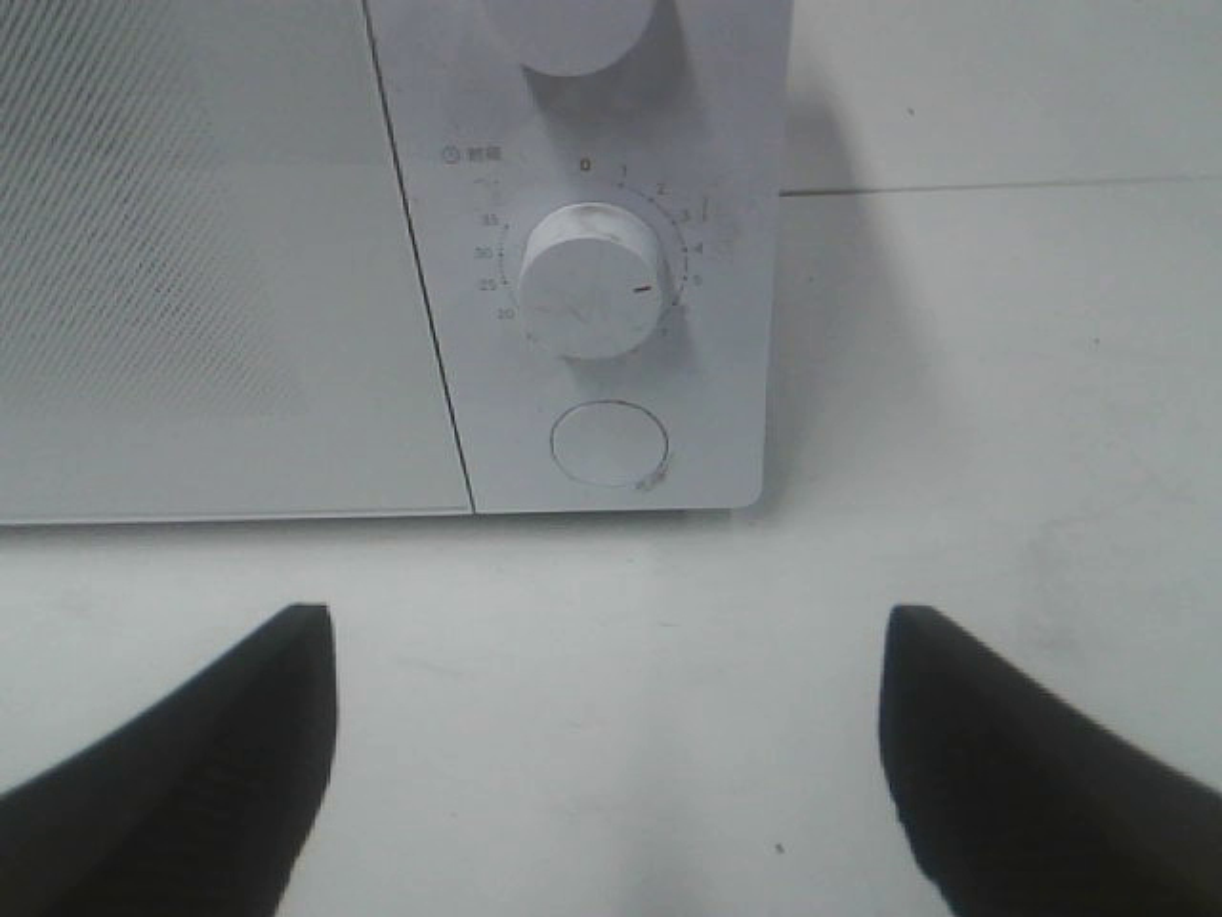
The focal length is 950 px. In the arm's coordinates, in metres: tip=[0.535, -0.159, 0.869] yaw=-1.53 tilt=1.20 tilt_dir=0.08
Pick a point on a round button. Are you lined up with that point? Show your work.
Round button: at (611, 444)
Where the gripper would land if lowered vertically: below the image
Offset right in the image ≈ -0.005 m
Offset up in the image ≈ 0.141 m
Image right, in the arm's axes = (cos(yaw), sin(yaw)) = (cos(-1.53), sin(-1.53)) = (0.041, -0.999)
Image up, in the arm's axes = (-sin(yaw), cos(yaw)) = (0.999, 0.041)
Move = offset right × image right + offset up × image up = -0.005 × (0.041, -0.999) + 0.141 × (0.999, 0.041) = (0.141, 0.011) m
Goal = tip + move = (0.535, -0.159) + (0.141, 0.011) = (0.676, -0.148) m
Length of the move = √(0.141² + 0.011²) = 0.141 m
Lined up (within 0.02 m)? 0.141 ≥ 0.02, so no
